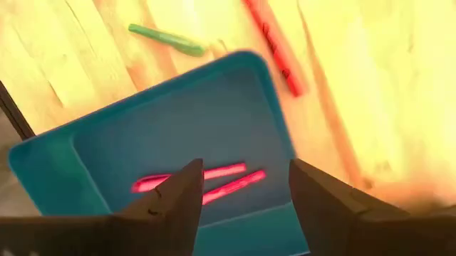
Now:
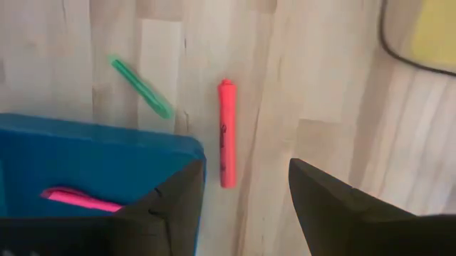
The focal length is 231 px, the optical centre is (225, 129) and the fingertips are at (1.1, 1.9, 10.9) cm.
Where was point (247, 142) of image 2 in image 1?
[299, 36]
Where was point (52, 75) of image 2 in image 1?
[89, 74]
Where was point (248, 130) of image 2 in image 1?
[293, 23]
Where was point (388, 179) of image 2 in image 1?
out of view
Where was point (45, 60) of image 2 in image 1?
[79, 63]
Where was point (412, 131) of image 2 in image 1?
out of view
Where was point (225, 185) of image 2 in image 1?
[296, 93]
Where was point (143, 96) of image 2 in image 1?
[171, 44]
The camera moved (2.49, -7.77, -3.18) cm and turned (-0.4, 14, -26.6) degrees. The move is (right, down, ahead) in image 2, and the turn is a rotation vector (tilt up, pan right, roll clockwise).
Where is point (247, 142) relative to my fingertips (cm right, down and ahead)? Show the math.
Same point in image 1: (299, 36)
Lens distortion: small
Without the rotation = (299, 36) rotated by (0.4, -14, 26.6) degrees = (274, 68)
Parallax in y = 68 − 142 = -74 px
Pixels from centre = 68 − 129 = -61 px
Depth = (focal length × move down − pixels from centre × move ahead) ÷ parallax = (231 × (-7.77) − (-61) × (-3.18)) ÷ (-74) = (-1794.87 − 193.98) ÷ (-74) = -1988.85 ÷ (-74) = 26.9 cm
Right of the camera = (x − centre x) × depth ÷ focal length = (247 − 225) × 26.9 ÷ 231 = 2.6 cm
Down from the camera = (y − centre y) × depth ÷ focal length = (142 − 129) × 26.9 ÷ 231 = 1.5 cm
From the fingertips = (right, down, depth) − fingertips = (2.6, 1.5, 26.9) − (1.1, 1.9, 10.9) = (1.5, -0.4, 16.0) cm
Is that point where the fingertips would close? no
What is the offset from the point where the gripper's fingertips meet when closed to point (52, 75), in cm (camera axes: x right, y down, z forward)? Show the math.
Same point in image 1: (89, 74)
Lens distortion: small
Without the rotation = (89, 74) rotated by (0.4, -14, 26.6) degrees = (51, -18)
Parallax in y = -18 − 75 = -93 px
Pixels from centre = -18 − 129 = -147 px
Depth = (focal length × move down − pixels from centre × move ahead) ÷ parallax = (231 × (-7.77) − (-147) × (-3.18)) ÷ (-93) = (-1794.87 − 467.46) ÷ (-93) = -2262.33 ÷ (-93) = 24.3 cm
Right of the camera ≈ -18.4 cm
Down from the camera ≈ -5.8 cm
From the fingertips = (right, down, depth) − fingertips = (-18.4, -5.8, 24.3) − (1.1, 1.9, 10.9) = (-19.5, -7.7, 13.4) cm
Is that point where the fingertips would close? no
